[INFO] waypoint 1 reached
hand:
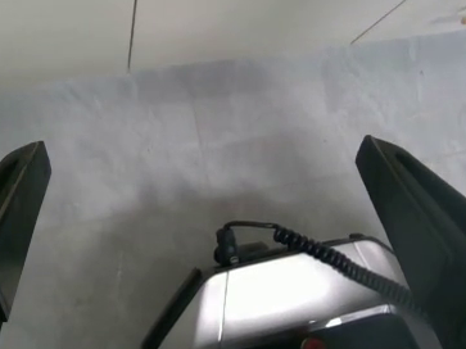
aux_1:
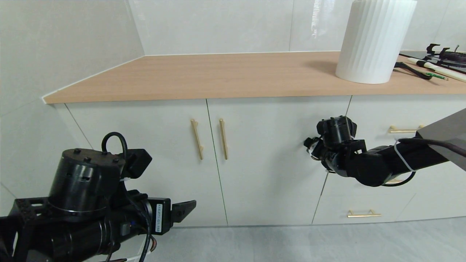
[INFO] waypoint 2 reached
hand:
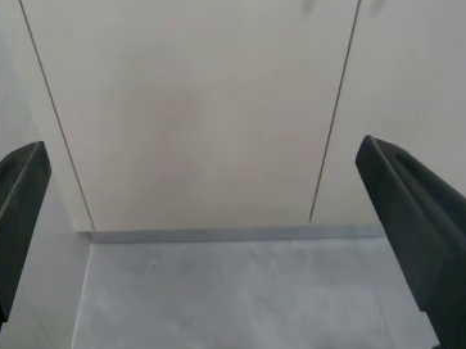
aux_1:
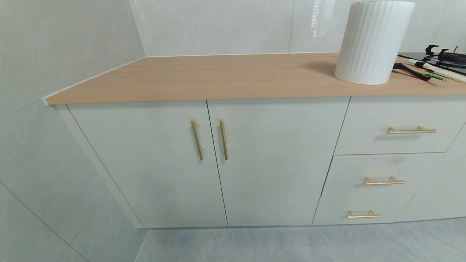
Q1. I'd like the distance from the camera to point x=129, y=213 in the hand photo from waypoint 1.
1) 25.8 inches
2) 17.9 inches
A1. 1)

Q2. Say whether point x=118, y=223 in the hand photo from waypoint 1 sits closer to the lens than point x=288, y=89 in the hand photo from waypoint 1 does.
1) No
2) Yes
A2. 2)

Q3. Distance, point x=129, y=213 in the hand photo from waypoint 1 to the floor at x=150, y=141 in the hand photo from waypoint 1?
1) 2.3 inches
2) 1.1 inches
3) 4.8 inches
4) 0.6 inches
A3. 3)

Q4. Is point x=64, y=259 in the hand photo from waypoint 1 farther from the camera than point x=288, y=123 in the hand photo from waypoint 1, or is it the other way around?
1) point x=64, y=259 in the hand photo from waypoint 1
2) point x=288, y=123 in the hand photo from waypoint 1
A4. 2)

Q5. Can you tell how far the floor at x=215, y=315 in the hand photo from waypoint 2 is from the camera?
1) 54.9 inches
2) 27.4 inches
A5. 2)

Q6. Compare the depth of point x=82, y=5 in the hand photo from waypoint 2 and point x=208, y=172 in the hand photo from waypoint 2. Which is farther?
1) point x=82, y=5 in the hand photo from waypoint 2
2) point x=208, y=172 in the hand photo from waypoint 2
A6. 2)

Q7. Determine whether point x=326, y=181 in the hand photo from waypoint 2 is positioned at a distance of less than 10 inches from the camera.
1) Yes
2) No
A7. 2)

